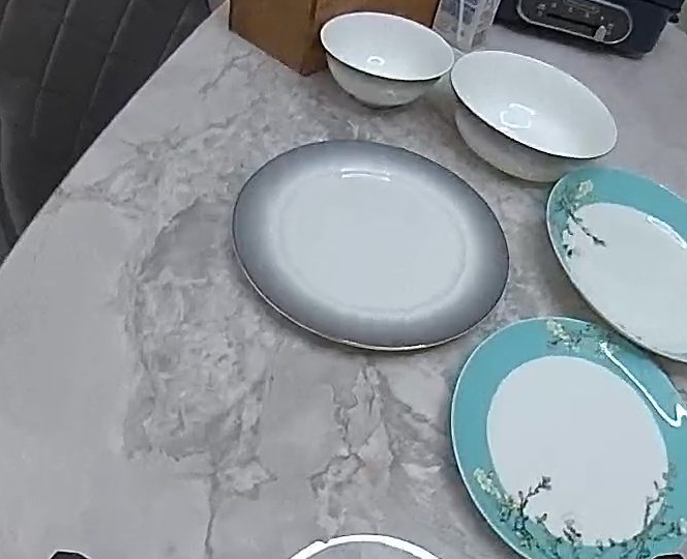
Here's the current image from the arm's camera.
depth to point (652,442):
0.421 m.
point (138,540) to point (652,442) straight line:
0.354 m.
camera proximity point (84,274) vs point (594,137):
Point (84,274).
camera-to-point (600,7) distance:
0.687 m.
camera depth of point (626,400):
0.440 m.
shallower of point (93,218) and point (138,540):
Point (138,540).
